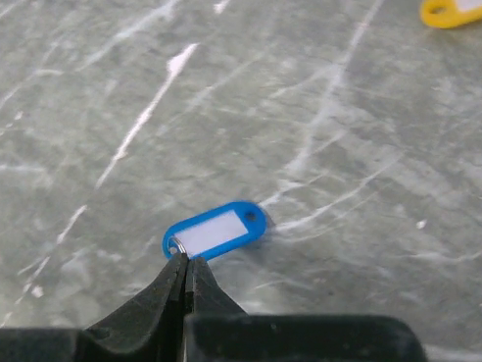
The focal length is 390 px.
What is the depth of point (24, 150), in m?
0.268
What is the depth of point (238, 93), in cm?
19.4
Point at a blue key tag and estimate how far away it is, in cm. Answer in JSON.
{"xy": [217, 232], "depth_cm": 17.4}
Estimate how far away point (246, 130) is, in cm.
18.9
